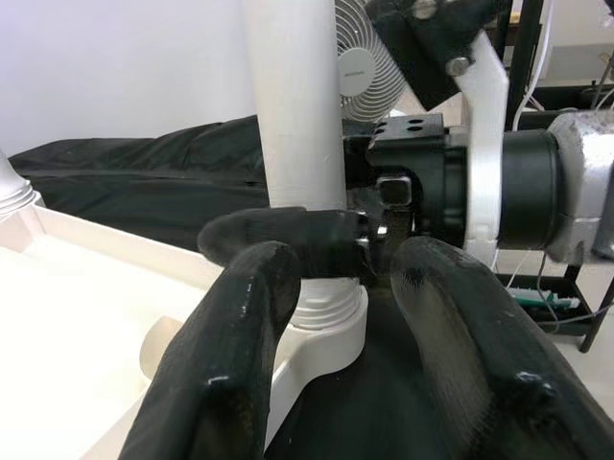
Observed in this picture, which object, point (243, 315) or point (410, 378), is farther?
point (410, 378)

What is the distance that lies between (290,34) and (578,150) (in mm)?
106

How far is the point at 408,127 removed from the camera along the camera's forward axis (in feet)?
0.480

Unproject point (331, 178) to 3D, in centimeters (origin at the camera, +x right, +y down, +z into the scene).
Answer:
(0.9, -2.2, 17.0)

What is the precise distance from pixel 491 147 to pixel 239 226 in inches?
3.72

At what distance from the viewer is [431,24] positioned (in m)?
0.105

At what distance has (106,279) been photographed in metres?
0.292

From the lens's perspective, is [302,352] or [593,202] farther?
[302,352]

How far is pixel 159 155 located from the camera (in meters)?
0.514

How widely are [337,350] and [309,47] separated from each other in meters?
0.155

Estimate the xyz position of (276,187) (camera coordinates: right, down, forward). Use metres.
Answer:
(-0.015, -0.018, 0.175)

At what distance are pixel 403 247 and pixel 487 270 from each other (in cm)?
2.8

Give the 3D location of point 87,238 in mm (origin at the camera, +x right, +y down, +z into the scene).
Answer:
(-182, 8, 316)

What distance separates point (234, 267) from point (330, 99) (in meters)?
0.104

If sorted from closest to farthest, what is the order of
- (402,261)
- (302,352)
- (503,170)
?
1. (402,261)
2. (503,170)
3. (302,352)

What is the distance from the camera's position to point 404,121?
15.6 centimetres

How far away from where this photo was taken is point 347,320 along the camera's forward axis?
215 millimetres

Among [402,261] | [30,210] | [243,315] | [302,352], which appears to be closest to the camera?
[243,315]

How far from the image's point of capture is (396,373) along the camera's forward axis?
0.716 ft

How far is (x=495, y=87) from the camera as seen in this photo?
0.380ft

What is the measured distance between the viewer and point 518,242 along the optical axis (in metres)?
0.134

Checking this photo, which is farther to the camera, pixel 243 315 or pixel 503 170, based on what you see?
pixel 503 170

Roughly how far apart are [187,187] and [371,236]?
34.0 centimetres
